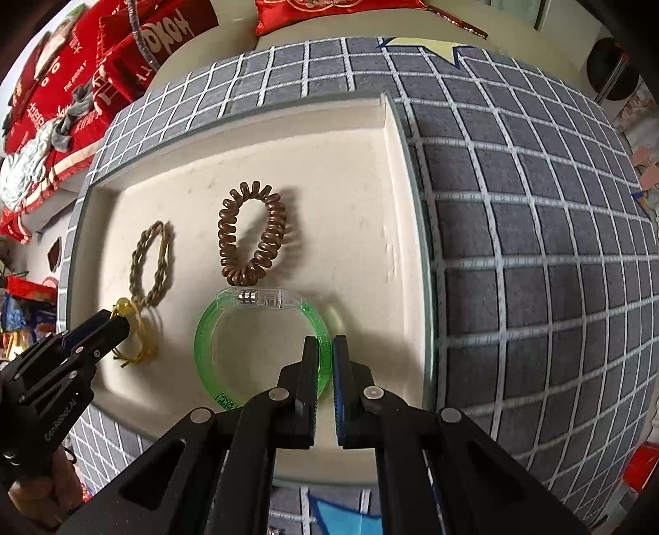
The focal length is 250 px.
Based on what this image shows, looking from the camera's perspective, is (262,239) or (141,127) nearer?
(262,239)

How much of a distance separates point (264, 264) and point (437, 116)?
164 millimetres

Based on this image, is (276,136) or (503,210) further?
(276,136)

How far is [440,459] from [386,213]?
0.126 meters

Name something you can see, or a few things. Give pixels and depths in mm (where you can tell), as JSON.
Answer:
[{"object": "tray", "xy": [370, 205], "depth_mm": 143}, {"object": "green bangle", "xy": [261, 350]}]

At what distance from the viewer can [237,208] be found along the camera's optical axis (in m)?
0.142

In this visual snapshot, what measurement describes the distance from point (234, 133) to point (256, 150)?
0.022 meters

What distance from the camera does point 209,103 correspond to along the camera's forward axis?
0.192 metres

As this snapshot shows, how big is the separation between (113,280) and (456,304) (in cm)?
27.1

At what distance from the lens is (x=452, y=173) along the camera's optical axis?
13.8 cm

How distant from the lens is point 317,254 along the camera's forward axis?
143 mm

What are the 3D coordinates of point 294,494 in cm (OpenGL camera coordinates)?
(-1.9, -14.2, -12.5)

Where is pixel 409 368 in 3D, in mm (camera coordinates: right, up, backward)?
(46, -46, -123)

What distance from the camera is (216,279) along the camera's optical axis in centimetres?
15.1

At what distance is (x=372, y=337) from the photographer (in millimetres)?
131

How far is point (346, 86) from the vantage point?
0.538 ft

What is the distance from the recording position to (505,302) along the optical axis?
12.1 centimetres

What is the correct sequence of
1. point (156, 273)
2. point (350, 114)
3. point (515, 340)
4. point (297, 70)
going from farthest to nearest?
point (297, 70) → point (156, 273) → point (350, 114) → point (515, 340)
